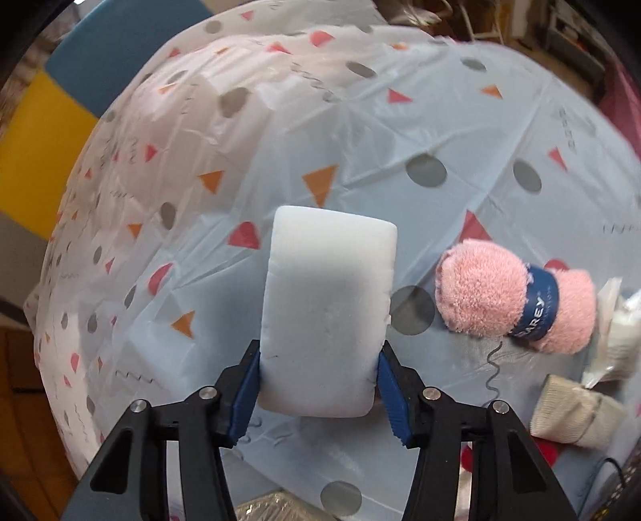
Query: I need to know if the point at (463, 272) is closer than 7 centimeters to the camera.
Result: no
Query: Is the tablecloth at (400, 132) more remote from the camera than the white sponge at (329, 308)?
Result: yes
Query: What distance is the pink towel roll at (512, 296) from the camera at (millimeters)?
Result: Its depth is about 97 millimeters.
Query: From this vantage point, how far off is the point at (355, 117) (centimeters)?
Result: It's 15.7 centimeters away.
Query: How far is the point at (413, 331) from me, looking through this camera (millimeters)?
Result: Roughly 142 millimeters from the viewpoint.
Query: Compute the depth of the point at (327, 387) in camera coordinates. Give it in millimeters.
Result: Around 108 millimeters.
